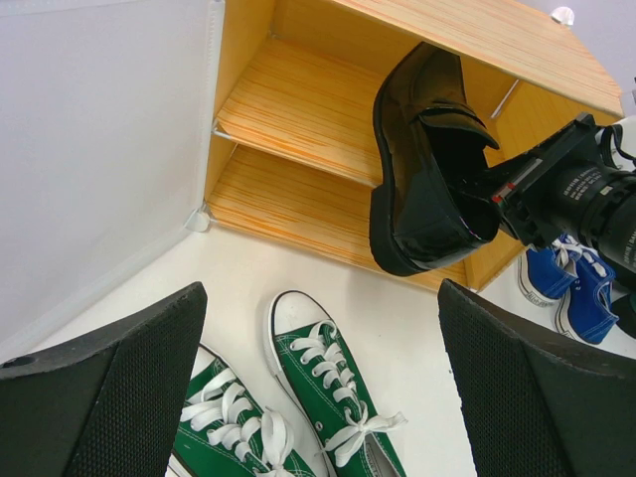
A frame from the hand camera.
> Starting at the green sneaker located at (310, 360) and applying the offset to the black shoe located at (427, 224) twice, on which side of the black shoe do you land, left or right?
right
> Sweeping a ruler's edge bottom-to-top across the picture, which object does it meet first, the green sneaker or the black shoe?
the green sneaker
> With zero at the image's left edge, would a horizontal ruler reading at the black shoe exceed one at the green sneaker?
yes
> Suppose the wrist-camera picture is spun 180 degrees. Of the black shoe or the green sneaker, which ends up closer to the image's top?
the green sneaker
